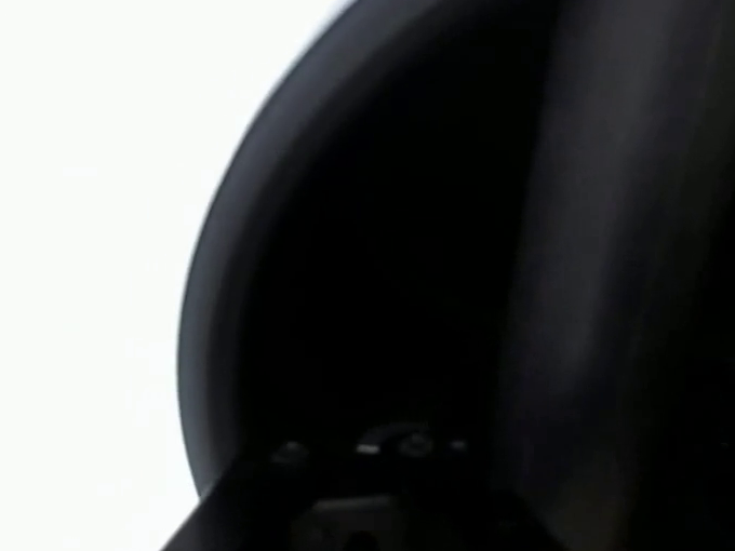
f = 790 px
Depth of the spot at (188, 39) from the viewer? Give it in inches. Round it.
10
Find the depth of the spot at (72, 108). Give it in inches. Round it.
10
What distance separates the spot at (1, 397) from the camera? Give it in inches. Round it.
12
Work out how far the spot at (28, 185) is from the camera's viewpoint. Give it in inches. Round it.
11
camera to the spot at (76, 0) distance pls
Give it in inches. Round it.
10
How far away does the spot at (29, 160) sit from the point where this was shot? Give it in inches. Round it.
10
